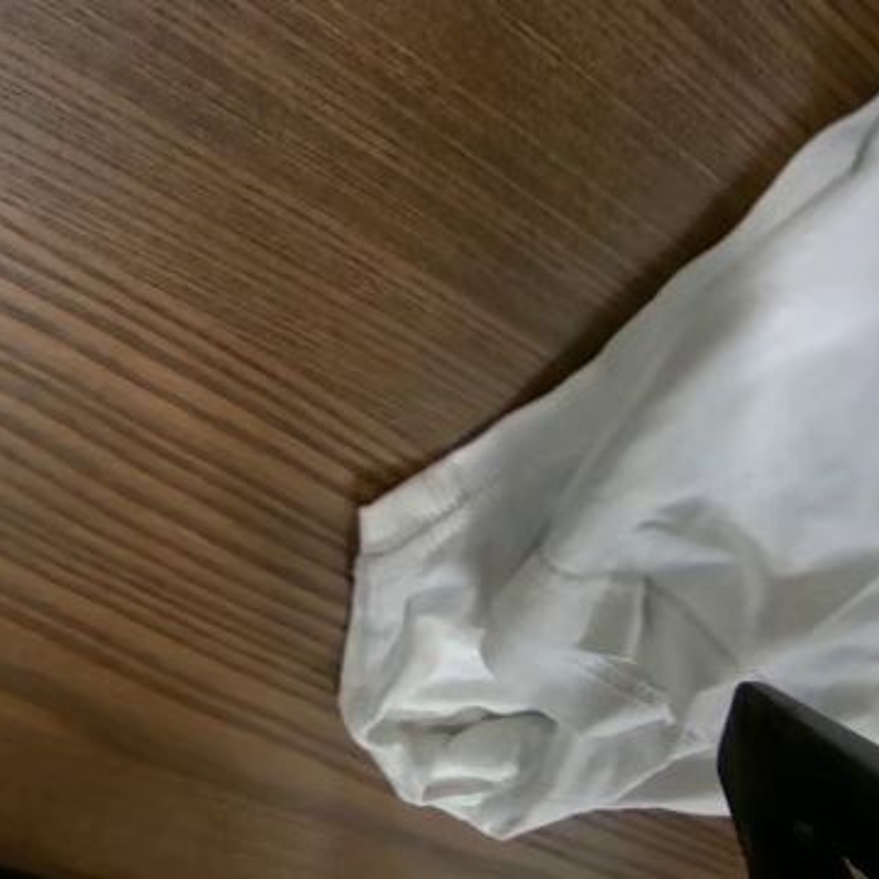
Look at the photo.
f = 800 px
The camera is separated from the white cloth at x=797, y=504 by 19.6 centimeters.
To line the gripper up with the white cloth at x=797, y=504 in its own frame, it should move 11.3 centimeters right and 2.8 centimeters down.
